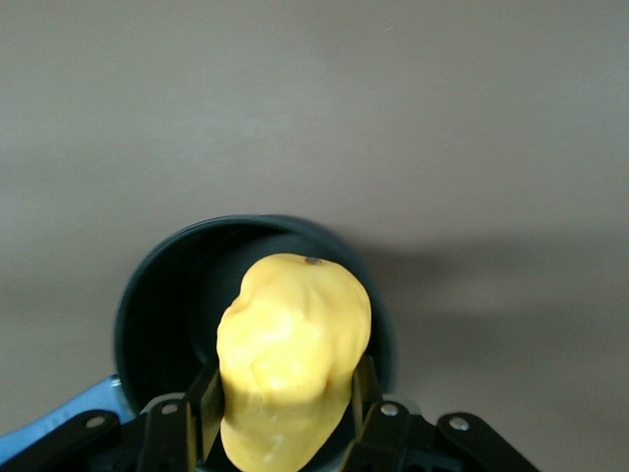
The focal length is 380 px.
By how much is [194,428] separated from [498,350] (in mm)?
257

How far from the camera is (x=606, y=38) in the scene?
0.860 feet

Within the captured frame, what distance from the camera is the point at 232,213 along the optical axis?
30.4 cm

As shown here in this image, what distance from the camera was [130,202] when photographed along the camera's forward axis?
311mm

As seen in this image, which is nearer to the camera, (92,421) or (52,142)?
(92,421)

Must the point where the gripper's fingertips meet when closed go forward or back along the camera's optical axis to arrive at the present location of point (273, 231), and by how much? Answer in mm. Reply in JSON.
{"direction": "forward", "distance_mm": 133}

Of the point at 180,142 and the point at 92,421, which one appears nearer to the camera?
the point at 92,421

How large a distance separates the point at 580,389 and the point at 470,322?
100 millimetres

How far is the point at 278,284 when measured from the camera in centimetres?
14.6

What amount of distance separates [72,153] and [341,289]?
0.28 metres

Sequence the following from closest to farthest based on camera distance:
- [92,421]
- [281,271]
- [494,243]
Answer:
1. [92,421]
2. [281,271]
3. [494,243]

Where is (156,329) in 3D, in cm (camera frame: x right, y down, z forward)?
(-11.4, 6.6, 26.9)

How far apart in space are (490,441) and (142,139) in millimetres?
307

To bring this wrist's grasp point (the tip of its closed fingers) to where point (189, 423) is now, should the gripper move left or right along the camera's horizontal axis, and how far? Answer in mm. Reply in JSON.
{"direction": "left", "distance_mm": 27}

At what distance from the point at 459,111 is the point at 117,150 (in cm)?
27.0

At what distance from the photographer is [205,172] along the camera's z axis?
0.30 metres

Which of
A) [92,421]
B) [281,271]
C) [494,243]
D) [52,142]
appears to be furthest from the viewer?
[52,142]

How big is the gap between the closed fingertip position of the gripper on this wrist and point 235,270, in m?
0.15

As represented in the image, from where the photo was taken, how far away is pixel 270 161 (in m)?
0.30

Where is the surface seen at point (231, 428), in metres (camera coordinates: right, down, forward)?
(-0.033, 0.074, 0.146)

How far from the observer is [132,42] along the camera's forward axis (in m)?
0.30

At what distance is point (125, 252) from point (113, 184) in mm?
57

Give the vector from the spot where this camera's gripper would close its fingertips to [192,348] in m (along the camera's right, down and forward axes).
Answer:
(-0.090, 0.030, 0.144)

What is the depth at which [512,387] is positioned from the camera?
29.8 cm

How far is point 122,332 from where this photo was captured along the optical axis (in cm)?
23.3

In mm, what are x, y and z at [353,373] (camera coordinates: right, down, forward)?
(14, 51, 143)

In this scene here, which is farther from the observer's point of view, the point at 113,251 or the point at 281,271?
the point at 113,251
